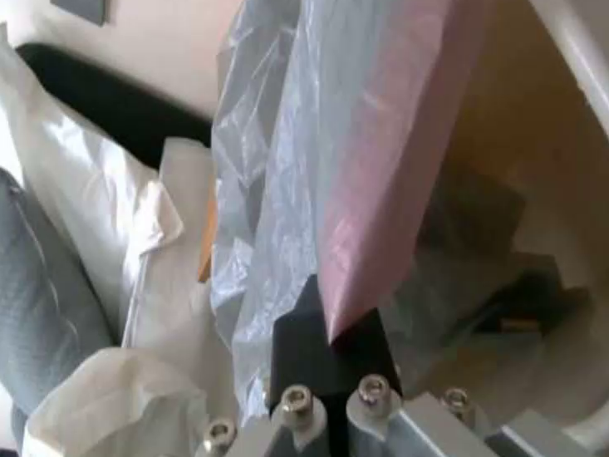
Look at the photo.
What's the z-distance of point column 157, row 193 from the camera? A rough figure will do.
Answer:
It's 71 cm away.
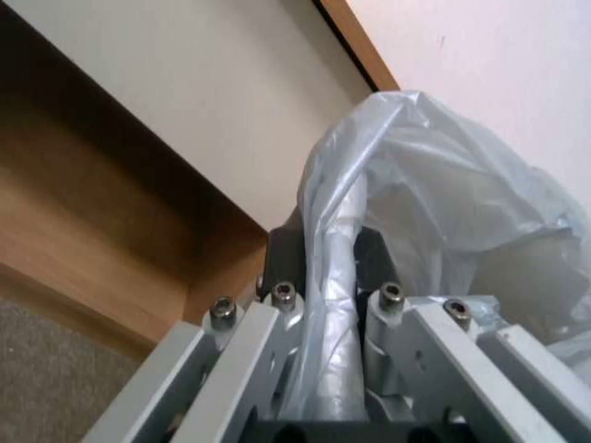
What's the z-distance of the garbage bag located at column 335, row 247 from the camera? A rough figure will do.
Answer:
It's 11 cm away.
